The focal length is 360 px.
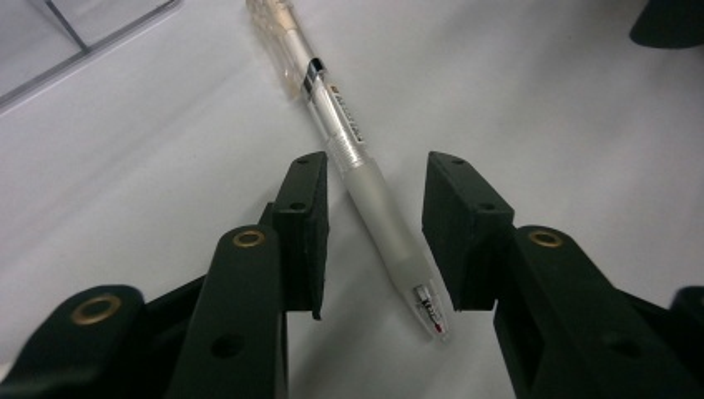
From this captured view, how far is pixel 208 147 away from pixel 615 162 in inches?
5.79

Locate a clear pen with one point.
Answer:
(366,178)

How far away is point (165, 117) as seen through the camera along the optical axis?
12.2 centimetres

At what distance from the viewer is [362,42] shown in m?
0.143

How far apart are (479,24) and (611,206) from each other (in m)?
0.090

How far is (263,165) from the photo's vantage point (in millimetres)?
119

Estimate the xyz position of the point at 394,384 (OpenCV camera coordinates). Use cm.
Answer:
(1.2, 5.1, 10.0)

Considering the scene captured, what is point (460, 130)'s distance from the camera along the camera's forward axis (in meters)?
0.132

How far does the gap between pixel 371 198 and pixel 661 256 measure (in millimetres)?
102

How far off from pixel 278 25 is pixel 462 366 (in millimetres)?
132

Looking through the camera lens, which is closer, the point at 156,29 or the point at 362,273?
the point at 362,273

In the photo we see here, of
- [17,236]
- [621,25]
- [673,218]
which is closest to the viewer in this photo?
[17,236]

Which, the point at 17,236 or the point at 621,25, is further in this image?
the point at 621,25

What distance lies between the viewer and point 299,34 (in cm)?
13.3

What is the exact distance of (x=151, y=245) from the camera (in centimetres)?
10.7

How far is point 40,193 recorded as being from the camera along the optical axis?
0.109 m

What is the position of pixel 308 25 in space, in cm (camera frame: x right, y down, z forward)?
(-1.8, -6.9, 14.3)

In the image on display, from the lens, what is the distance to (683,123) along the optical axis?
0.143 metres
